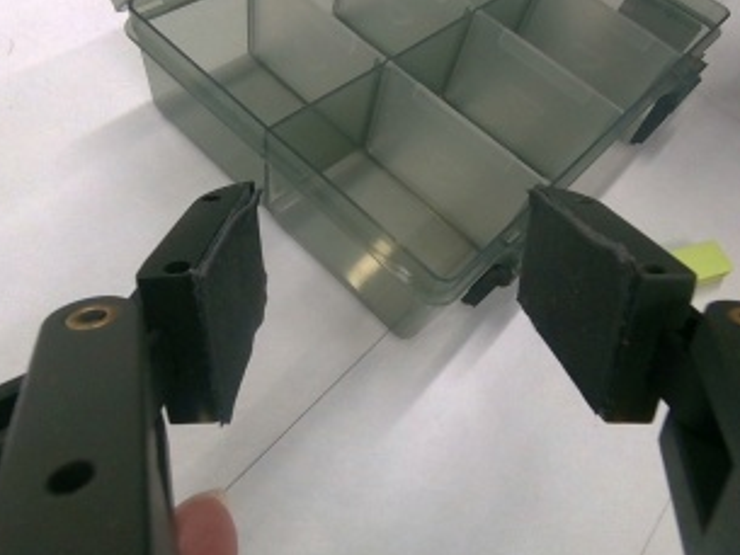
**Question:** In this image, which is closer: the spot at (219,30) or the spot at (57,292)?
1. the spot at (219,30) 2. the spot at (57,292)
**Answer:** 2

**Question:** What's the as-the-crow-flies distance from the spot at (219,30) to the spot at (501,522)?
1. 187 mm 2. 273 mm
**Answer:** 1

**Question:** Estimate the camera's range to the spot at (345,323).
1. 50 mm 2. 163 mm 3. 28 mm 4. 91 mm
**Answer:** 2

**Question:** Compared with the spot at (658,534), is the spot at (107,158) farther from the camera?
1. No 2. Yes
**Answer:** 2

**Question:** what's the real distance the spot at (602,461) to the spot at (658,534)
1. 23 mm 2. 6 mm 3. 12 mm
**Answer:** 1

